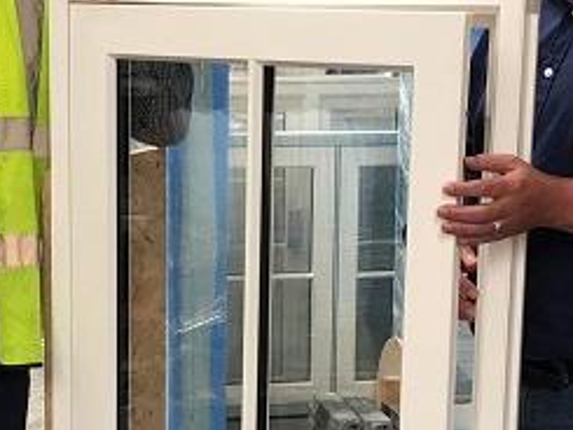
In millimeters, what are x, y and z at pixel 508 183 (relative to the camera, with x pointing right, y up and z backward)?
(194, 28, -1035)

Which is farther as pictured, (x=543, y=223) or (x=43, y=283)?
(x=43, y=283)

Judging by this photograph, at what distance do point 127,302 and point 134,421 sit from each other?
0.14 meters

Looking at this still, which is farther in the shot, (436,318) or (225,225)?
(225,225)

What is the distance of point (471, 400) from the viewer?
114 cm

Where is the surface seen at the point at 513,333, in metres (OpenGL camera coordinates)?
(0.21, -0.11, -1.10)

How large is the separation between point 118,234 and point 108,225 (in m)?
0.02

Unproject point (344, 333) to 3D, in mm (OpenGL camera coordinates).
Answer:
(62, -125, -1273)

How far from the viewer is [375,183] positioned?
1.28 meters

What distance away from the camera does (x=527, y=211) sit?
1049 millimetres

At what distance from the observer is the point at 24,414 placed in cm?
137

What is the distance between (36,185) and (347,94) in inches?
13.8

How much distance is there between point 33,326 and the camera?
4.18ft

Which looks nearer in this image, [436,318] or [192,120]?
[436,318]

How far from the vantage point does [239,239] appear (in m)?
1.24

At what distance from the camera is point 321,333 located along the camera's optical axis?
1.28 m

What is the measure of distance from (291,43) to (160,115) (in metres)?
0.23

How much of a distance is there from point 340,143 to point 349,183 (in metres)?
0.05

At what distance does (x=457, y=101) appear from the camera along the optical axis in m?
1.03

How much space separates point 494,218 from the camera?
103 centimetres

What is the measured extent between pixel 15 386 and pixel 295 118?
0.44 m
